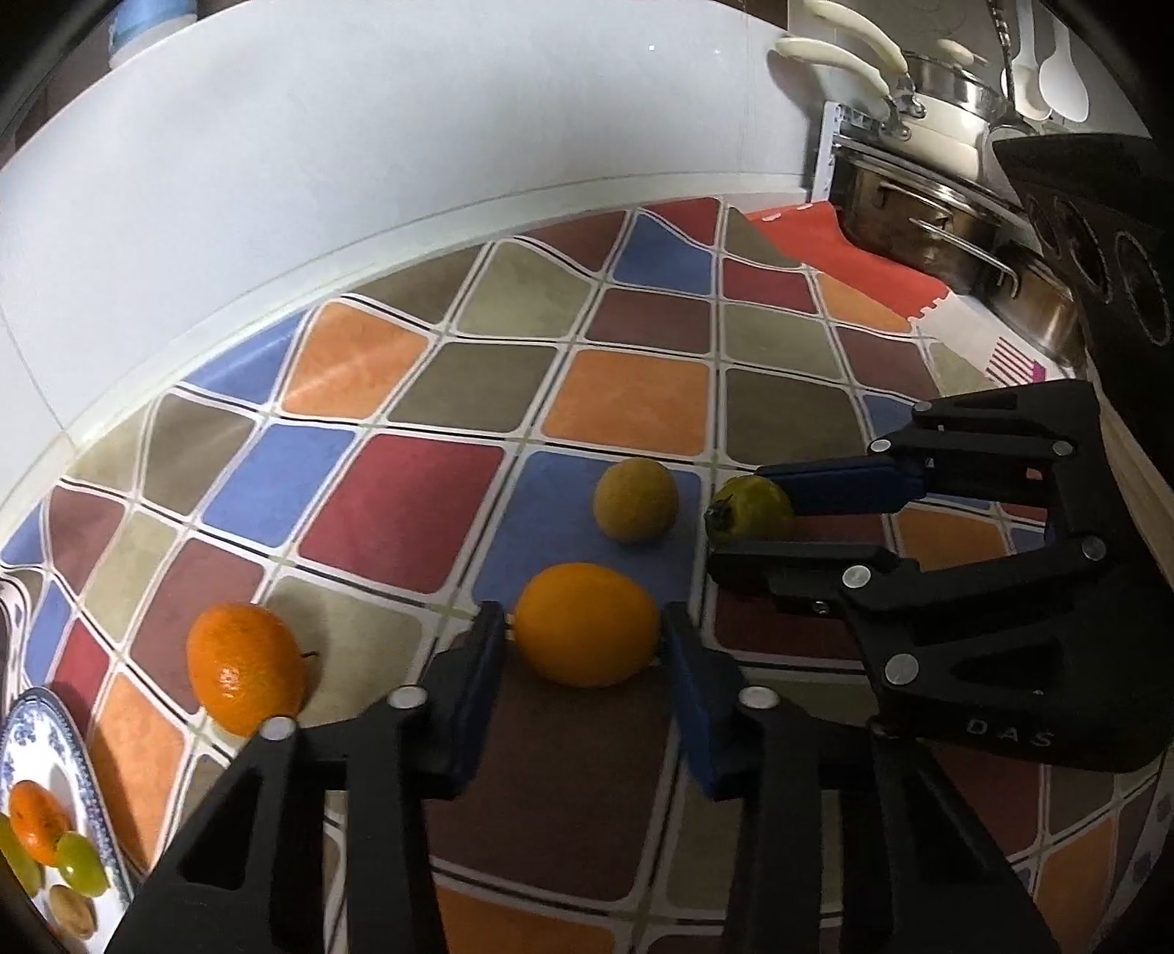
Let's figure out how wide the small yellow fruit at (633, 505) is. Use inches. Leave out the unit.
1.0
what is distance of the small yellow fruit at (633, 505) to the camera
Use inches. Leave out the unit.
5.2
